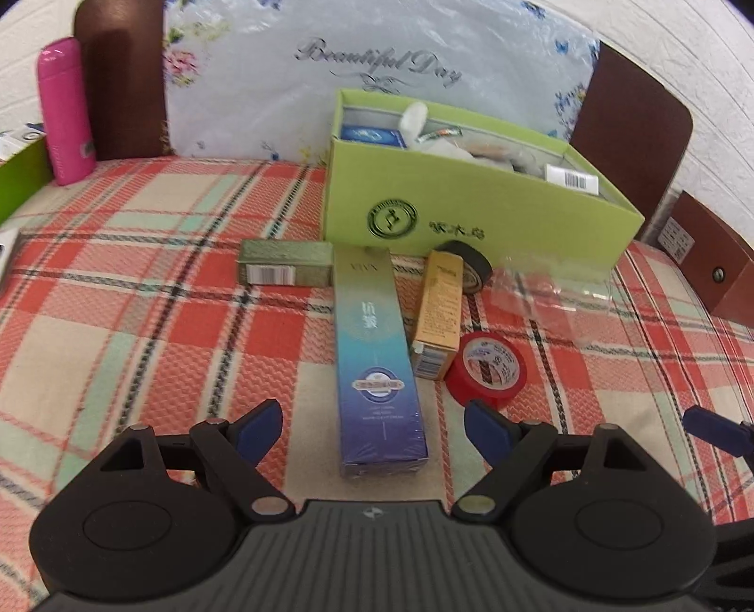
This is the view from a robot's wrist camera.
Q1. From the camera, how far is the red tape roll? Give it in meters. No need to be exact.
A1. Roughly 0.19 m.

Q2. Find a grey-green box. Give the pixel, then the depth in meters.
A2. (x=283, y=269), 0.21 m

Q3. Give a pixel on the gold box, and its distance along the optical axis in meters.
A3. (x=438, y=311), 0.19 m

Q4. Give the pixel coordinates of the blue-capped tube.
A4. I can't tell, because I don't see any blue-capped tube.

